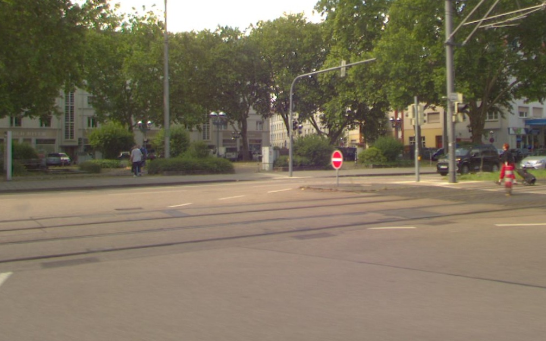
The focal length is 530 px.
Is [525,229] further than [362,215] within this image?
No

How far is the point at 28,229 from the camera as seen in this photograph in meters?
9.63

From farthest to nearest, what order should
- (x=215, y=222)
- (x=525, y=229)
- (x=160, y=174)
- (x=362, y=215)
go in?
1. (x=160, y=174)
2. (x=362, y=215)
3. (x=215, y=222)
4. (x=525, y=229)

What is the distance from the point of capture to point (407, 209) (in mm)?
12142

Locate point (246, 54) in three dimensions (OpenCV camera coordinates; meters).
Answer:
(-3.19, -13.46, 63.72)

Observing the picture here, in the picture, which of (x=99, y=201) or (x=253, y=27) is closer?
(x=99, y=201)

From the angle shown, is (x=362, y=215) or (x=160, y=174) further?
(x=160, y=174)

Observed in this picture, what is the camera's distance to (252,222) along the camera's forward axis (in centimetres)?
1052

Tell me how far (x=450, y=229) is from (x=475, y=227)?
0.50 m

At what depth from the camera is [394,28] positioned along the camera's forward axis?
4774 centimetres

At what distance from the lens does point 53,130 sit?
254ft

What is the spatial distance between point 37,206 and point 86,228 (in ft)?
17.6

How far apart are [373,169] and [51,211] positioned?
94.3 feet

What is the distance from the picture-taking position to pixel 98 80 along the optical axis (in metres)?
57.2

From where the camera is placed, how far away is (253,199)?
15381 millimetres

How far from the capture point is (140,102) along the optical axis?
5514 centimetres

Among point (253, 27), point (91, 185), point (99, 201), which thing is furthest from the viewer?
point (253, 27)

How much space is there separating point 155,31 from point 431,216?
178ft

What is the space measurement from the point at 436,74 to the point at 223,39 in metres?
31.3

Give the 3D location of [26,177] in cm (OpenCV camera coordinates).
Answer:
(-1257, 32, 2777)

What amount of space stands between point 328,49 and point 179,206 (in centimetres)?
5438

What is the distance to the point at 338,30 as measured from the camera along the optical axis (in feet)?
186

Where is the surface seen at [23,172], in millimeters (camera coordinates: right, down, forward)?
(-14621, 76, 31812)
